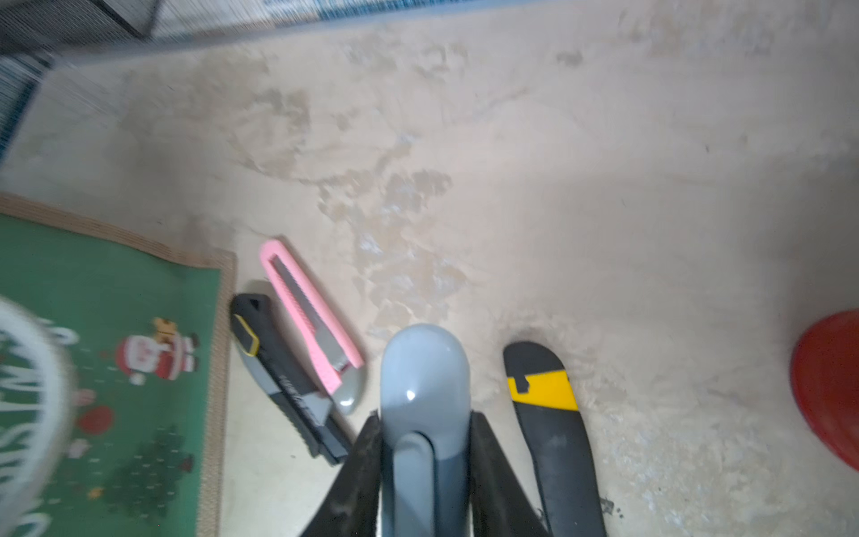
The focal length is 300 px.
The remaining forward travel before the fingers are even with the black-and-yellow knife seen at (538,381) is 8.3cm.
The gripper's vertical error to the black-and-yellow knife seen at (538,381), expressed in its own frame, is 6.4cm down.
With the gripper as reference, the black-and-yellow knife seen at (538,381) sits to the right.
